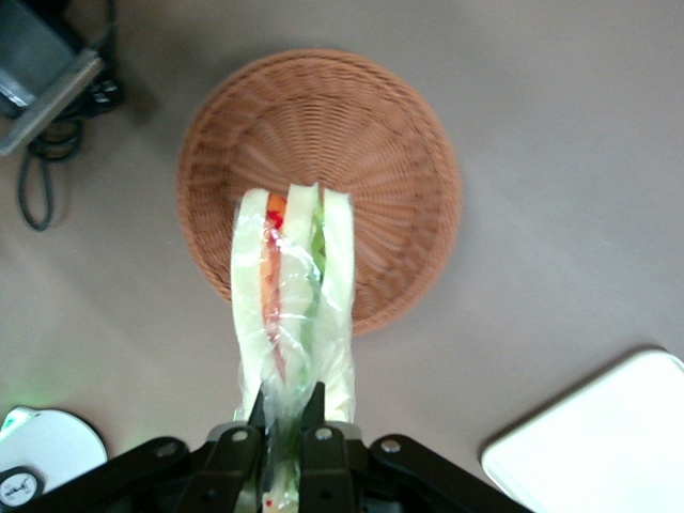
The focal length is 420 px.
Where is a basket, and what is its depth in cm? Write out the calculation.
Pixel: (302, 117)
Edges: (183, 149), (457, 221)
Size in pixels = sqrt((457 - 183)**2 + (221 - 149)**2) = 283 px
Physical size ~ 28.6 cm
Distance from the camera = focal length * physical size / size in pixels = 420 * 28.6 / 283 = 42.4 cm
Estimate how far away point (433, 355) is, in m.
0.508
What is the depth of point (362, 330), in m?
0.451
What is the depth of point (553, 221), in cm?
44.4
